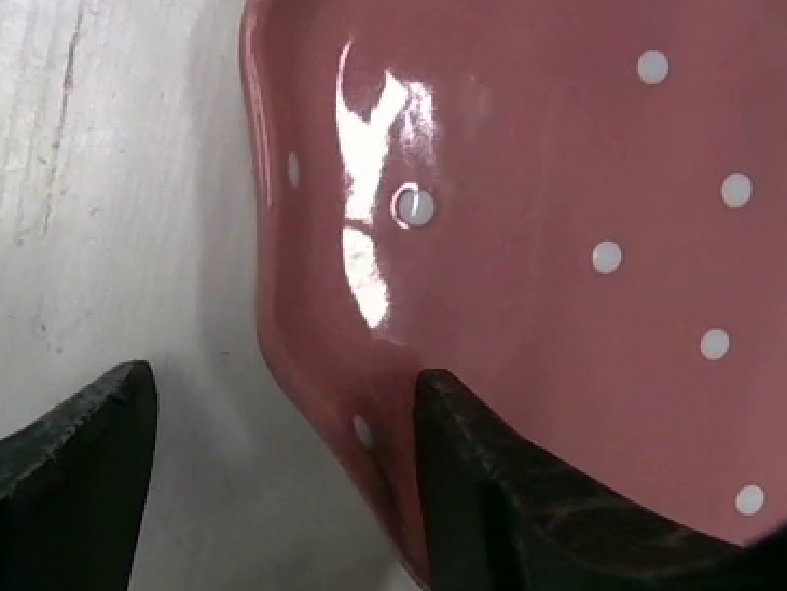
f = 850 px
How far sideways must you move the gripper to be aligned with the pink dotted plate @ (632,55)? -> 0.064 metres right
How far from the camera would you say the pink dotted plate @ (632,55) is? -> 0.155 metres
